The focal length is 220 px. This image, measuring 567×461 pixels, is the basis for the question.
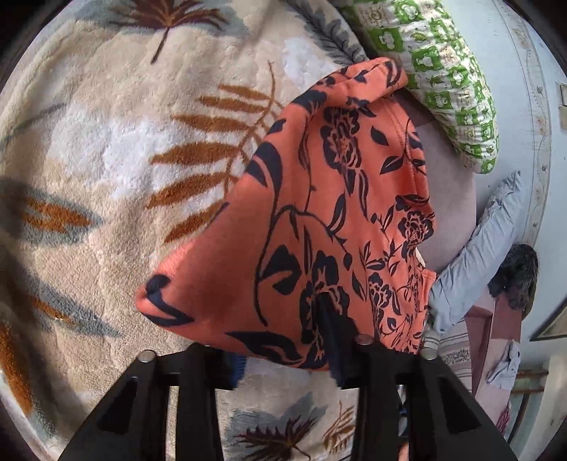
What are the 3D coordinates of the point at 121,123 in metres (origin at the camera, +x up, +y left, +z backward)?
(0.059, 0.084, -0.078)

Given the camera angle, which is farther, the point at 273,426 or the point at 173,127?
the point at 273,426

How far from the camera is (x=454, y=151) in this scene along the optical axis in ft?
1.117

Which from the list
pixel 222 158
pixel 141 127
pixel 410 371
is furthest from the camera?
pixel 222 158

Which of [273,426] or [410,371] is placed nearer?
[410,371]

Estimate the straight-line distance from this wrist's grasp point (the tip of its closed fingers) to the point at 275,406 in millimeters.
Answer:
134

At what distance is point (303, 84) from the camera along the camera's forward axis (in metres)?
0.187

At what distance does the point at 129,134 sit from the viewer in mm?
83

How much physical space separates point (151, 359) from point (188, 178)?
0.313 ft

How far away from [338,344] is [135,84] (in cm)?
16.4

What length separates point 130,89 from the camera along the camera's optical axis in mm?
77

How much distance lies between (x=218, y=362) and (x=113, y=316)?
0.248 feet

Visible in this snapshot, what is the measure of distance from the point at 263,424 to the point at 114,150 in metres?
0.243

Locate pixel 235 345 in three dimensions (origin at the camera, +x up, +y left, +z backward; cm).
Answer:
(-4.0, 1.8, -7.4)

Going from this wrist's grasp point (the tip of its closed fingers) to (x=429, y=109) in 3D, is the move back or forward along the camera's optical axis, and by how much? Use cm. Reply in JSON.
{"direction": "forward", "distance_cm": 15.2}

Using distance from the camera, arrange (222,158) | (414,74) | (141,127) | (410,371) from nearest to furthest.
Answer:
(410,371) → (141,127) → (222,158) → (414,74)

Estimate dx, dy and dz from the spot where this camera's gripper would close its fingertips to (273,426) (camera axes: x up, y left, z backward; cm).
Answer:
(-15.7, 1.2, -3.1)

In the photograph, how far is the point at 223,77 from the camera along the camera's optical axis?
124mm

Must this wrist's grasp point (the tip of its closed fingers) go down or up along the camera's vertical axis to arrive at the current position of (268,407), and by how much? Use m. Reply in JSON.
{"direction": "down", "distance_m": 0.124}

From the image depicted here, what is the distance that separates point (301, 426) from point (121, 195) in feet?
0.911

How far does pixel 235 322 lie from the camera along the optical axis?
0.074 m

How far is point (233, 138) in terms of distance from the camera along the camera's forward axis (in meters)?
0.135

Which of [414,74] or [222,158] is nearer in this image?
[222,158]

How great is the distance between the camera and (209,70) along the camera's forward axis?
11.4 cm

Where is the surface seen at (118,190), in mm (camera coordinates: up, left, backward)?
(23, 81, -83)

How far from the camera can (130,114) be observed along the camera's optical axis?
0.264 ft
